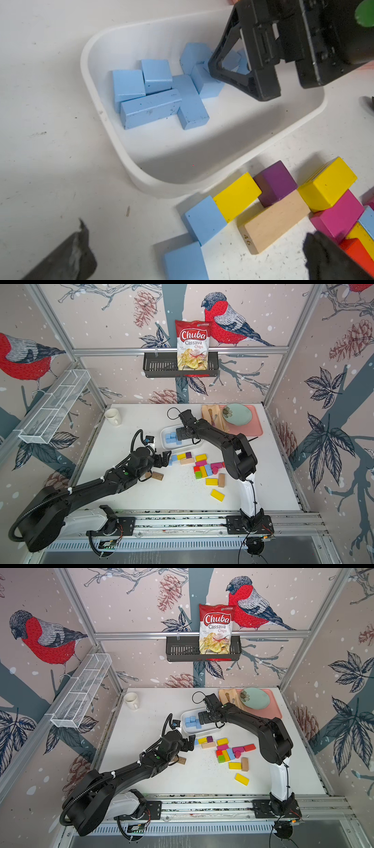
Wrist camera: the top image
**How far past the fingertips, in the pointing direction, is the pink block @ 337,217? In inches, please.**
4.1 in

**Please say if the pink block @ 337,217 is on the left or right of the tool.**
right

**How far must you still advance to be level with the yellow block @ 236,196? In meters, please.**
0.102 m

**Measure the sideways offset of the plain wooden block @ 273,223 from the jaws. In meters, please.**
0.074 m to the right

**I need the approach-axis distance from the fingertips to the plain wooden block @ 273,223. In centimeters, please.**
8.7 cm

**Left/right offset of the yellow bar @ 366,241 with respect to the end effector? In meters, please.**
0.175 m to the right

